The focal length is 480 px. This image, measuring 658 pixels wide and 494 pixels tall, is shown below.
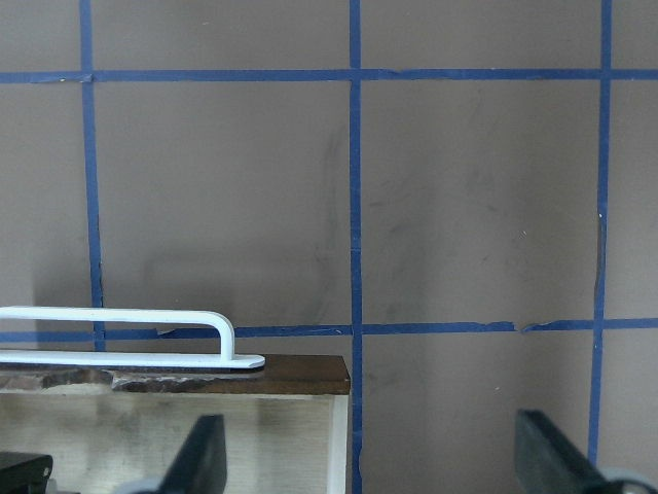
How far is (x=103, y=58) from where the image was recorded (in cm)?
43.1

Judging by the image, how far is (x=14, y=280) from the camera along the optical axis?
1.462 feet

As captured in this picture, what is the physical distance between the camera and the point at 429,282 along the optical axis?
1.513ft

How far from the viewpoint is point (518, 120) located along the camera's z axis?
1.479 ft

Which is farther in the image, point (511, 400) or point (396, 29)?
point (511, 400)

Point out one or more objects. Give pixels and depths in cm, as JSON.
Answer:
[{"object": "white handle", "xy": [114, 313], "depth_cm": 31.0}]

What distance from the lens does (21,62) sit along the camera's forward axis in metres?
0.43

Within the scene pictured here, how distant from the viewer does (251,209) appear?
0.45m

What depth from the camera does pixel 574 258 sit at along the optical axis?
46.4 centimetres

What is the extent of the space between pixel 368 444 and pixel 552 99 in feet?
1.24

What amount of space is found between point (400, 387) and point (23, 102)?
44.4cm

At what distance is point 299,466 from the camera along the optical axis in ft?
1.12

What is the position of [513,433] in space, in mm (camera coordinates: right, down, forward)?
(179, 191, 477)

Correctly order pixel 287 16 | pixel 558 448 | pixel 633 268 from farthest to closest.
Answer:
pixel 633 268
pixel 287 16
pixel 558 448

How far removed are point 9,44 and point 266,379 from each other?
0.39 metres

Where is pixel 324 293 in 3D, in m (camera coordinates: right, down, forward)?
(-0.010, 0.048, 0.458)

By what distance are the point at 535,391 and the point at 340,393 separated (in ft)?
0.92

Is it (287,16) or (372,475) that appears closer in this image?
(287,16)
